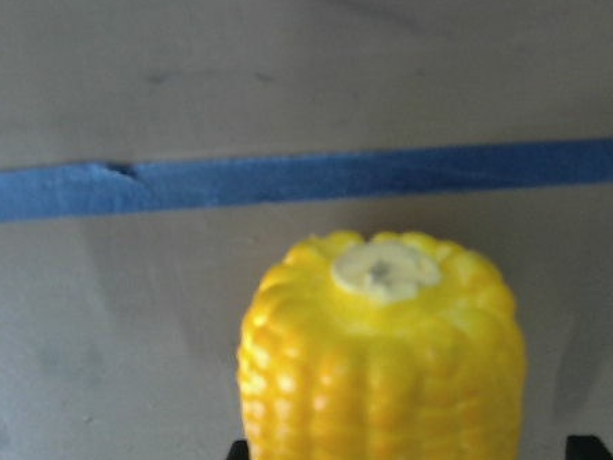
Input: Give the depth of point (610, 54) relative to the camera. Use millimetres. Format: JSON
Output: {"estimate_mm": 111}
Input: I need to know which of point (301, 227) and point (250, 383) is farther from the camera. Format: JSON
Output: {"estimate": "point (301, 227)"}
Input: How far apart are point (508, 386) and point (359, 167) in real space, point to point? Use millimetres. Format: JSON
Output: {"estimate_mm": 48}
